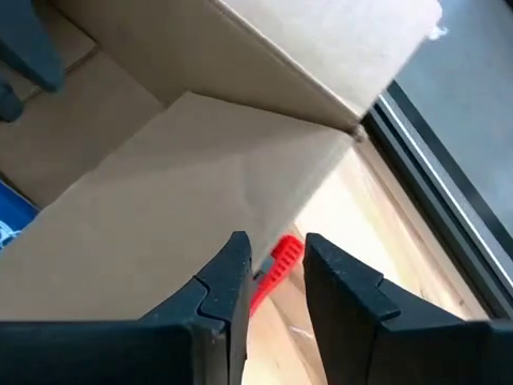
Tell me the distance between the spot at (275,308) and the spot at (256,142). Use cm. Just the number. 13.2
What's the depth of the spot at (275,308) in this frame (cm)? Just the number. 25.0
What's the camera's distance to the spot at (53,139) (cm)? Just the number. 25.3
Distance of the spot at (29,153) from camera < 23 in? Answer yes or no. Yes
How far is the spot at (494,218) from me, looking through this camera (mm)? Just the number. 1407
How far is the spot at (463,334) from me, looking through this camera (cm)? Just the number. 3.8
